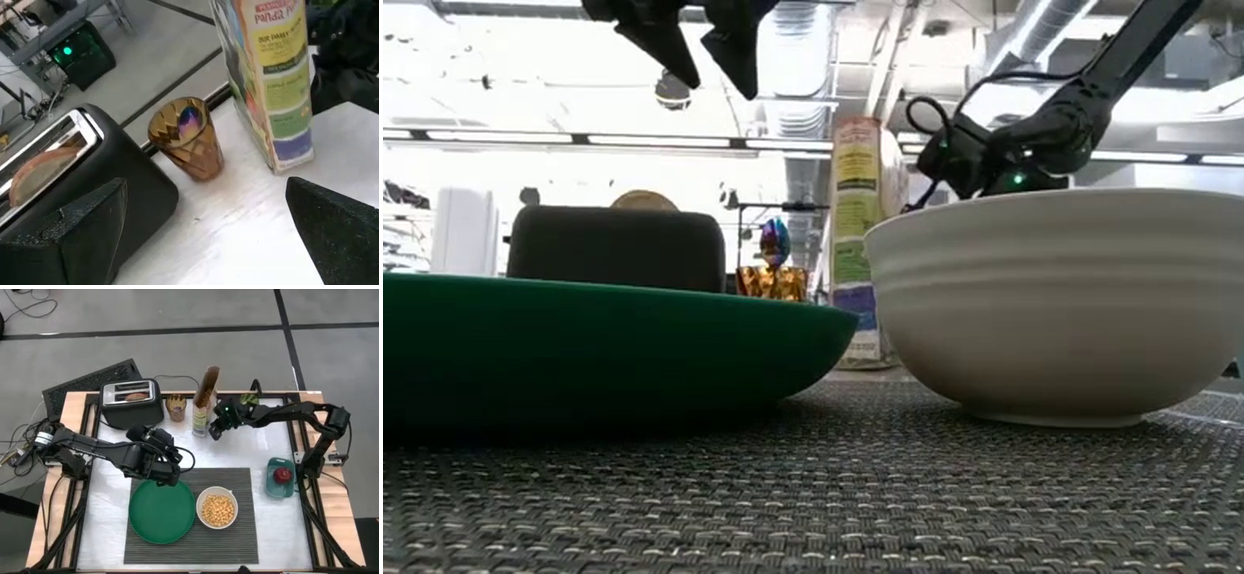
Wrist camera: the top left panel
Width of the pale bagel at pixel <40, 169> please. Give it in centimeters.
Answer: Maybe 2.8 centimeters.
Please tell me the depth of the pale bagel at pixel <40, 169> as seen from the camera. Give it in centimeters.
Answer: Somewhere near 26.1 centimeters.
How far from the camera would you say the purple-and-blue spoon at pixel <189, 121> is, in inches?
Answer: The camera is 13.3 inches from the purple-and-blue spoon at pixel <189, 121>.
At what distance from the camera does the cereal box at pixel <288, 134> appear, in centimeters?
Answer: 29.1 centimeters, roughly.
